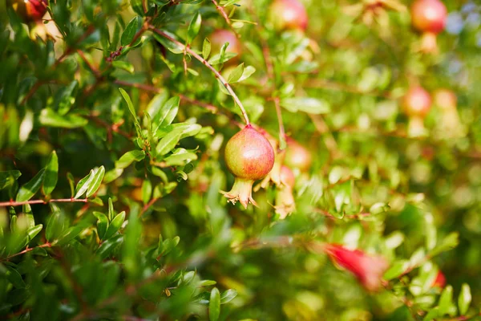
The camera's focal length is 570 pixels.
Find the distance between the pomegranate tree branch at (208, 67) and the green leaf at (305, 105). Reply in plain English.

My estimate is 12.3 centimeters.

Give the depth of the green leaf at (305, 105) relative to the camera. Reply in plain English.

That's 51.1 centimeters.

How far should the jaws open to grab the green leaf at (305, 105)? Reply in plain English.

Best guess: 1.3 centimeters.

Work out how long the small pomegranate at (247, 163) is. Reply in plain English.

About 5.6 centimeters, I think.

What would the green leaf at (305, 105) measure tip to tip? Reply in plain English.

close to 4.4 centimeters

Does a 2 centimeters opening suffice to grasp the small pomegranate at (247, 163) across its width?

nope

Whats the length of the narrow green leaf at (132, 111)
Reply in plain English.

Maybe 3.8 centimeters.

